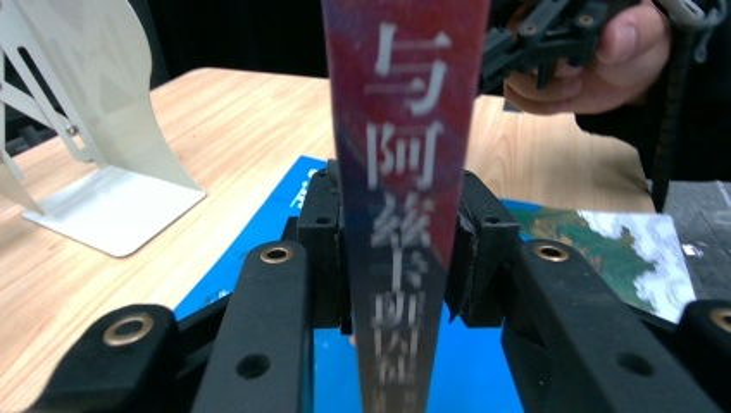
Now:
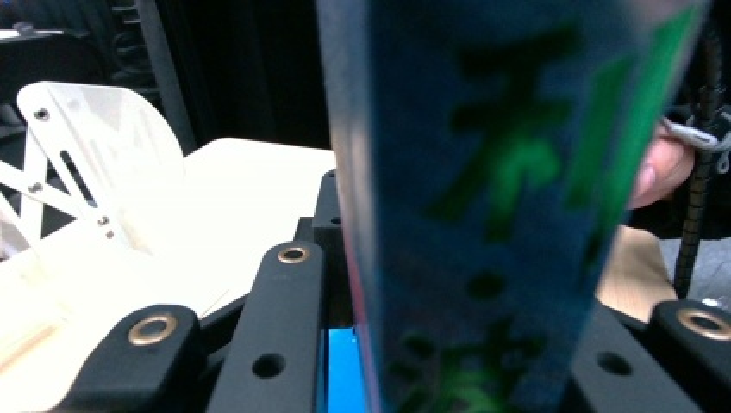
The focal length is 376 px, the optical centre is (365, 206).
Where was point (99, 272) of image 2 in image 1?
[72, 186]
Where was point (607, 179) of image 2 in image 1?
moved
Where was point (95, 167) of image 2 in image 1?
[60, 70]
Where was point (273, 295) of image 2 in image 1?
on the gripper
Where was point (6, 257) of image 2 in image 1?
out of view
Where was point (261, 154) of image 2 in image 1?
[242, 84]
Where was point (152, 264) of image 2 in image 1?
[127, 178]
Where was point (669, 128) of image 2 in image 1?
out of view
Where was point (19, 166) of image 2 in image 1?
out of view
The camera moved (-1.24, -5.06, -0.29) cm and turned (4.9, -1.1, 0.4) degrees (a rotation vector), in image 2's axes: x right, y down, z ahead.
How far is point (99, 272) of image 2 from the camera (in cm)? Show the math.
Match in image 1: (72, 186)
Lens distortion: small
Corrected for the turn = (72, 186) rotated by (-4.9, 1.1, -0.4) degrees = (84, 220)
Disparity in y = 220 - 272 = -52 px
Pixels from centre = 220 - 206 = 14 px
Depth = (focal length * move down - pixels from centre * move ahead) / disparity = (376 * (-5.06) - 14 * (-0.29)) / (-52) = (-1902.56 - (-4.06)) / (-52) = -1898.5 / (-52) = 36.5 cm
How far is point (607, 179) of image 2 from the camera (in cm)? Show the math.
Match in image 1: it moved, so can't triangulate
Depth ~ 3.6 cm
